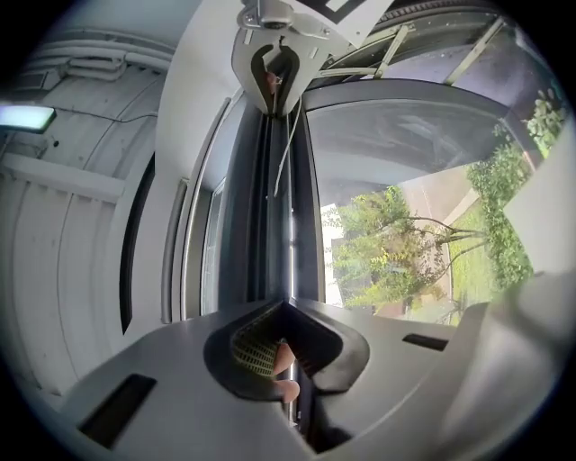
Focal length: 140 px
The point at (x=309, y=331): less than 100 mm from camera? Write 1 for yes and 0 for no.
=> 1
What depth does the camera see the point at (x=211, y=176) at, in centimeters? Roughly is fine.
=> 63 cm
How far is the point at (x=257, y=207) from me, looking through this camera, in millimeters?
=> 136 mm
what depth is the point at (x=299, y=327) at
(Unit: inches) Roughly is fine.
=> 3 in
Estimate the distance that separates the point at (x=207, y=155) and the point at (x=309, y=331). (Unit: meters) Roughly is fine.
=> 0.30 m
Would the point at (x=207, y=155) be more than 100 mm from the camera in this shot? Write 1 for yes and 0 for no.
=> 1
